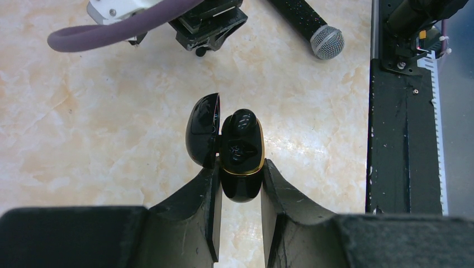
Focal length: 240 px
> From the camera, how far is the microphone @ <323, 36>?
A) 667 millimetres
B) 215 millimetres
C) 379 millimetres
C
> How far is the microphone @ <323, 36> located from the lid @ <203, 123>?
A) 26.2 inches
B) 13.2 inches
B
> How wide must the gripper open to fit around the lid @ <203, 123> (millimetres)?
16 millimetres
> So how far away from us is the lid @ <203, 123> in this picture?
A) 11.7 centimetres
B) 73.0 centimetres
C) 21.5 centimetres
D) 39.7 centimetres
A
